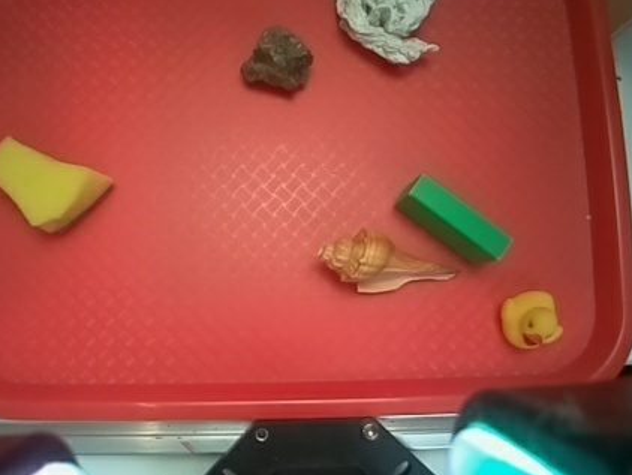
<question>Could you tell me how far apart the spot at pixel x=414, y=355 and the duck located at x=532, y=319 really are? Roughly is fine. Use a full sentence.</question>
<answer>The real-world distance between the spot at pixel x=414, y=355 and the duck located at x=532, y=319 is approximately 68 mm.</answer>
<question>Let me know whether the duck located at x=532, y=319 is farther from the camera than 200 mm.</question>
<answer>yes</answer>
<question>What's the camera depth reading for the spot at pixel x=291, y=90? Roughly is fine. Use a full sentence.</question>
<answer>Measured from the camera, the spot at pixel x=291, y=90 is 304 mm away.</answer>
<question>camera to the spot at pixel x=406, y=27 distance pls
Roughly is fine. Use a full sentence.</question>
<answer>The scene depth at the spot at pixel x=406, y=27 is 291 mm.</answer>
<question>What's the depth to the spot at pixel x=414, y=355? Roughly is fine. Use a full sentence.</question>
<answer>The camera is separated from the spot at pixel x=414, y=355 by 290 mm.</answer>
